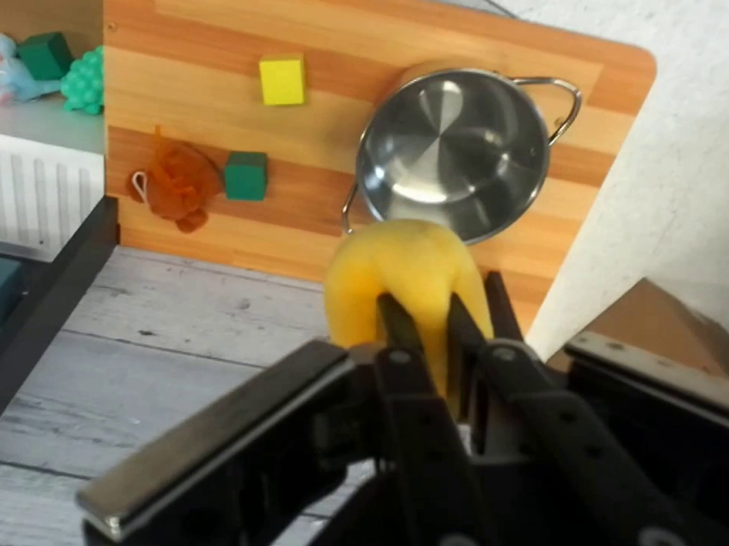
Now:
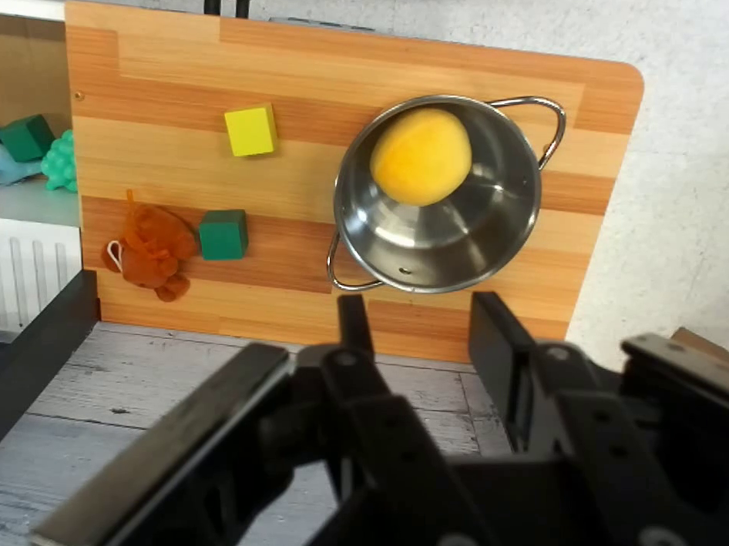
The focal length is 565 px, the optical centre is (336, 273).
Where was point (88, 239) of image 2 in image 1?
[112, 167]
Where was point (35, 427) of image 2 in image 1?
[72, 343]
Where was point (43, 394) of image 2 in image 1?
[74, 313]
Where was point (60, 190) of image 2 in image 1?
[78, 111]
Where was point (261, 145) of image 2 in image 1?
[292, 97]
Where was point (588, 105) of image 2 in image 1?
[602, 85]
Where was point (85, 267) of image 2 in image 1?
[107, 193]
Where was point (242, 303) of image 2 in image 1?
[256, 239]
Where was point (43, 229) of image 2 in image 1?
[67, 154]
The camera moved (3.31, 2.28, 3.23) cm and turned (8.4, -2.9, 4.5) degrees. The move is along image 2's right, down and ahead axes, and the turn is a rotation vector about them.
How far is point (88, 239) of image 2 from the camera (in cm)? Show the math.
In image 1: (112, 167)
Lens distortion: small
Corrected for the turn = (112, 167) rotated by (-8.4, 2.9, -4.5) degrees = (143, 268)
Shift in x = 143 - 88 = 55 px
Pixels from centre = 143 - 336 = -193 px
Depth = (focal length * move right - pixels from centre * move ahead) / shift = (565 * 3.31 - (-193) * 3.23) / 55 = (1870.15 - (-623.39)) / 55 = 2493.54 / 55 = 45.3 cm
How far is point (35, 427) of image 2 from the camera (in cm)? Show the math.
In image 1: (72, 343)
Lens distortion: small
Corrected for the turn = (72, 343) rotated by (-8.4, 2.9, -4.5) degrees = (108, 447)
Shift in x = 108 - 35 = 73 px
Pixels from centre = 108 - 336 = -228 px
Depth = (focal length * move right - pixels from centre * move ahead) / shift = (565 * 3.31 - (-228) * 3.23) / 73 = (1870.15 - (-736.44)) / 73 = 2606.59 / 73 = 35.7 cm
